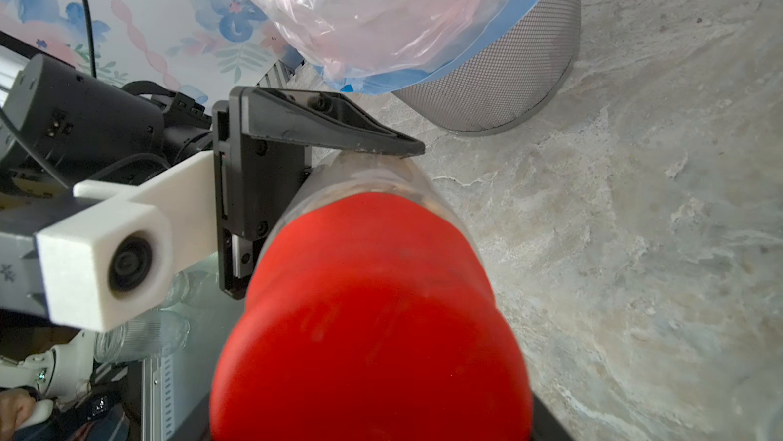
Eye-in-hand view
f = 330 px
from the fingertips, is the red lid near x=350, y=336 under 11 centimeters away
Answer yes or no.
Yes.
